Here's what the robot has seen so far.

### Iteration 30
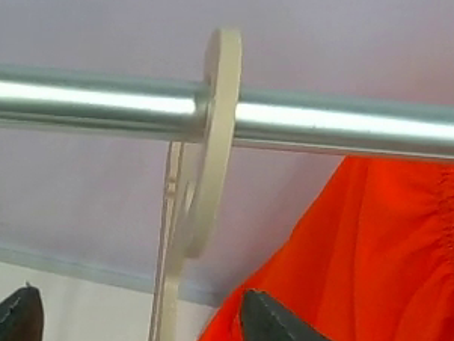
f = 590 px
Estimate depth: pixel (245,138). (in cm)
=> 17.5 centimeters
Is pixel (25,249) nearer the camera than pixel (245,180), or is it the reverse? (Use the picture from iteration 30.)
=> pixel (245,180)

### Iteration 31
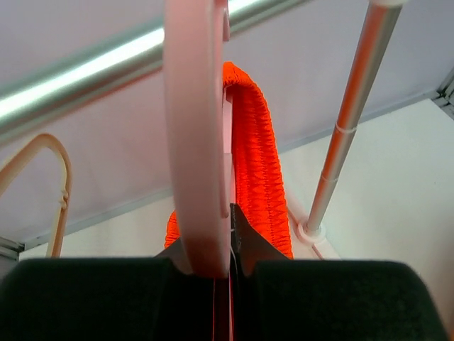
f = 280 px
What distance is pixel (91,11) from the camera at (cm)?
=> 32.6 centimeters
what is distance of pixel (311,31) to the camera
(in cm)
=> 46.0 centimeters
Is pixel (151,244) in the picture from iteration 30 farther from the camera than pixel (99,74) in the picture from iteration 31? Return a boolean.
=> true
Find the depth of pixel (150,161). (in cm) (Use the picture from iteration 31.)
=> 58.3 centimeters
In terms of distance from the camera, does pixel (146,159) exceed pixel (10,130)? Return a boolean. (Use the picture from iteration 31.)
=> true
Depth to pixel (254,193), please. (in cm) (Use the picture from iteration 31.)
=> 22.0 centimeters
